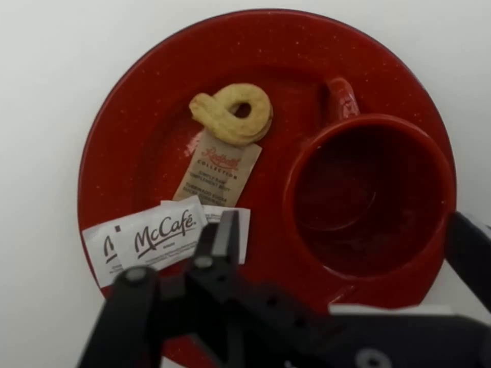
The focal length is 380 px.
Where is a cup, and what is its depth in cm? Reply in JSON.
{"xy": [370, 192], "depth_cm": 27.4}
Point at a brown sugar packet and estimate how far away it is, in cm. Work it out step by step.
Pixel: (222, 164)
Edge pixels: (190, 161), (244, 185)
Apparent size = √((244 - 190)² + (185 - 161)²) = 59 px
Physical size ≈ 4.0 cm
Distance = focal length · physical size / apparent size = 380 · 4.0 / 59 = 25.8 cm
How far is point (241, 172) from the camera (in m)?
0.26
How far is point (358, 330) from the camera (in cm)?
8.3
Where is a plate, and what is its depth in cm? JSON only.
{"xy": [281, 50], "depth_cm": 24.4}
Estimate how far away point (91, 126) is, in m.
0.23
